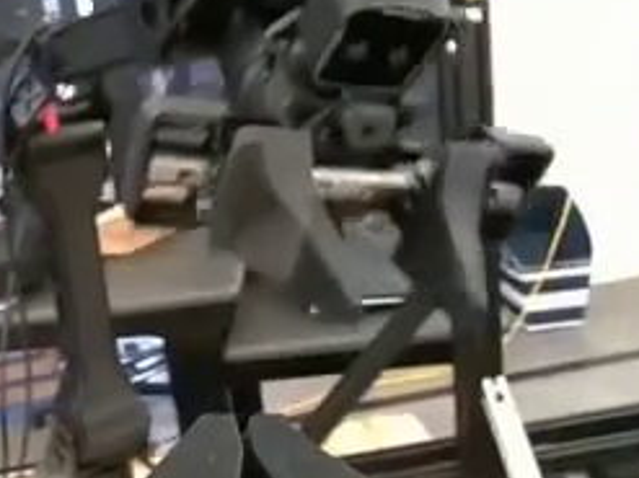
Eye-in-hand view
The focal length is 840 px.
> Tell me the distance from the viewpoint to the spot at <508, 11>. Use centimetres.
approximately 339.5 cm
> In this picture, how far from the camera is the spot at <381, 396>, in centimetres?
approximately 104.4 cm
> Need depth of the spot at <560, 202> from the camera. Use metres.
approximately 3.501 m
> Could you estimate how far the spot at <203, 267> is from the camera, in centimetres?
approximately 117.1 cm
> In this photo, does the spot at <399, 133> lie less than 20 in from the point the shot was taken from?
yes
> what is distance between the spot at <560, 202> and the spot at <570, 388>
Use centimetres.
approximately 82.0 cm
